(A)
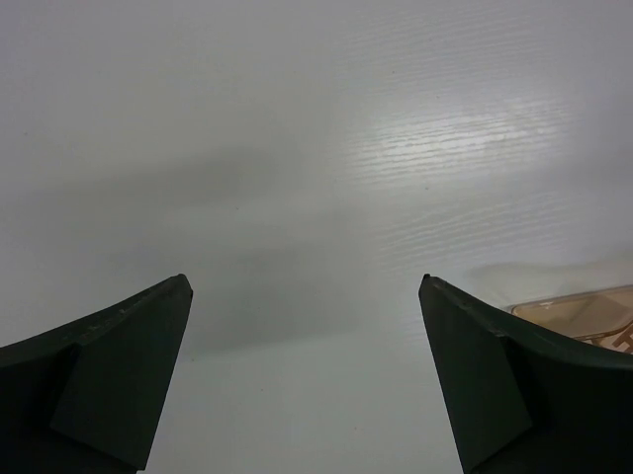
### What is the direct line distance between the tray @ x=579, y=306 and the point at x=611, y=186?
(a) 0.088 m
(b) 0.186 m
a

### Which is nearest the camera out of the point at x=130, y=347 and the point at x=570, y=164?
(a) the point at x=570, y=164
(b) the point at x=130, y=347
b

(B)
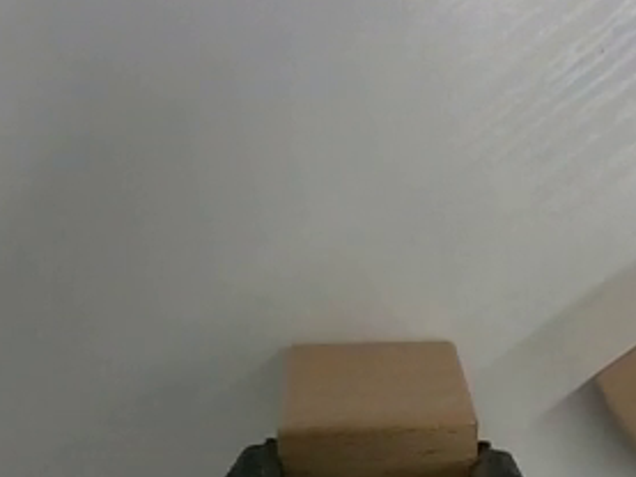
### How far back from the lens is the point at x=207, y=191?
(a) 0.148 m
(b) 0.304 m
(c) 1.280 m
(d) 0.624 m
a

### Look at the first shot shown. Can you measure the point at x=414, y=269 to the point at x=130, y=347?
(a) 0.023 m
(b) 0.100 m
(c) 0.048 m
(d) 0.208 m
d

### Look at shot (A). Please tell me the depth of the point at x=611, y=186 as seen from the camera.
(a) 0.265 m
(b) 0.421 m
a

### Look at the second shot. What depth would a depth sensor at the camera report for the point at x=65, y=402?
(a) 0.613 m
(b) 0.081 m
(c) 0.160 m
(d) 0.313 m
c

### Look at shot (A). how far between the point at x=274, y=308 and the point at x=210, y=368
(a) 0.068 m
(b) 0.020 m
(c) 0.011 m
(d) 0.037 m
a

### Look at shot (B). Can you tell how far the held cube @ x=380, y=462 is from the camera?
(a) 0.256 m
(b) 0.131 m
b

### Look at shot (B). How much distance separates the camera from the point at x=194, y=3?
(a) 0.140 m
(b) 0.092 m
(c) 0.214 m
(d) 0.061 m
a

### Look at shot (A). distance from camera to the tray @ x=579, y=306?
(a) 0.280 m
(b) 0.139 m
a

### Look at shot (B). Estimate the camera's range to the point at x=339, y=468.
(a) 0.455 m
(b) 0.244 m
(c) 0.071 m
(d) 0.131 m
d

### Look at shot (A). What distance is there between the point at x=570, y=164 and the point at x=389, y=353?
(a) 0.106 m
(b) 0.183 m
b

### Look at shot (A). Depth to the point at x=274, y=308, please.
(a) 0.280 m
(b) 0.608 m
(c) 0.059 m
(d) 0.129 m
a

